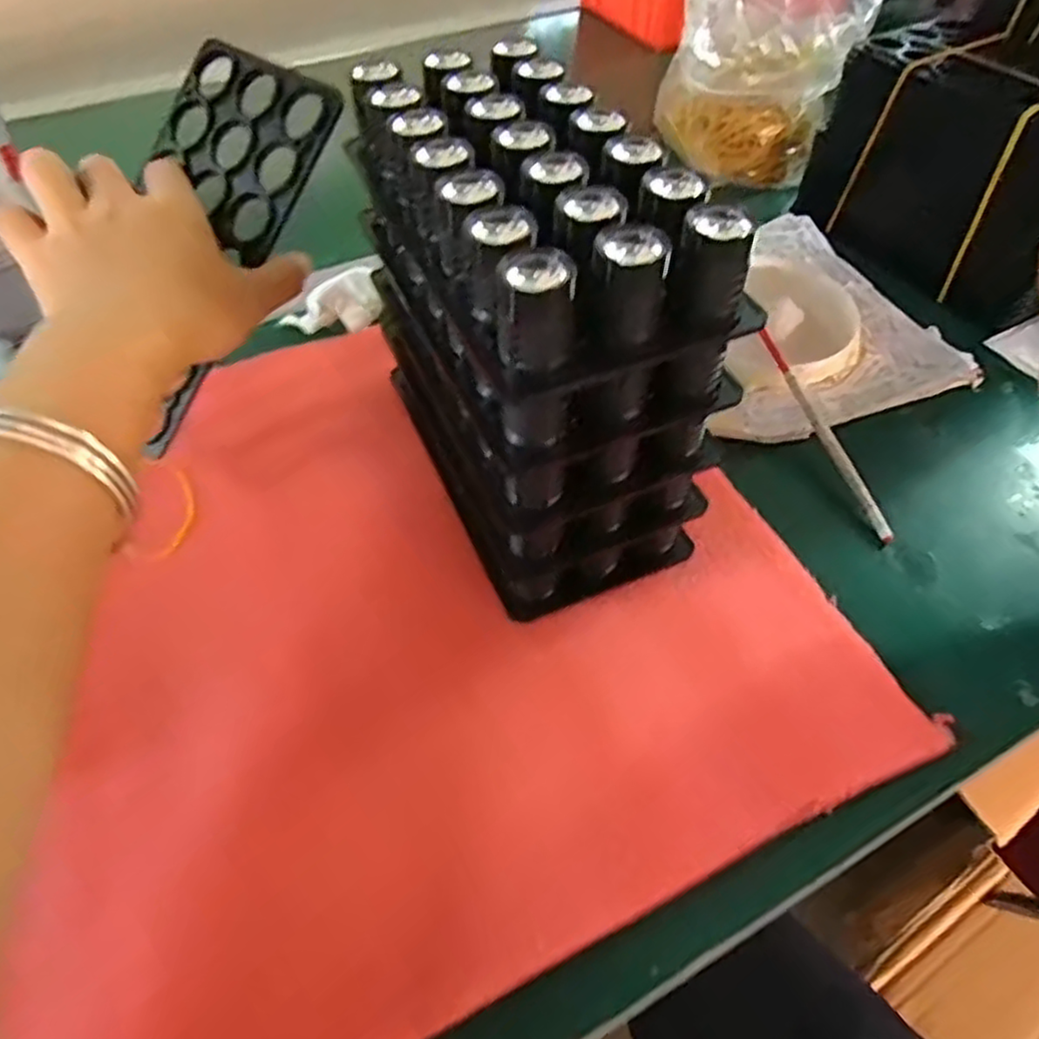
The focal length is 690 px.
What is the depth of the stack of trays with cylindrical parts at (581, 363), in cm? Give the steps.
Edges: (529, 40), (529, 619)
Physical size ≈ 26.3 cm
Size in pixels = 619 − 40 = 579 px
Distance = focal length × physical size / size in pixels = 690 × 26.3 / 579 = 31.3 cm
